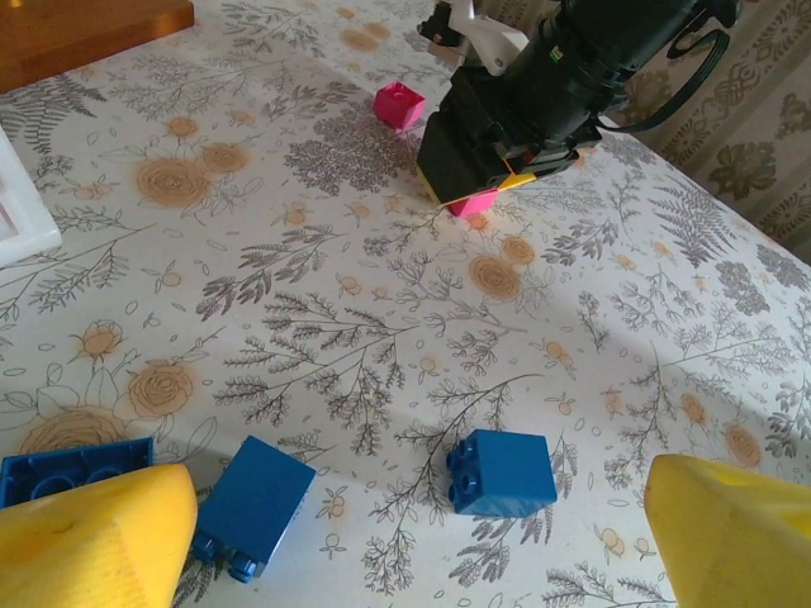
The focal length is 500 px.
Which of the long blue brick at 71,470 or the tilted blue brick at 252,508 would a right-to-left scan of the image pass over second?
the long blue brick

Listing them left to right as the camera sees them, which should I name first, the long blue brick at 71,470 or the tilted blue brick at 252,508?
the long blue brick

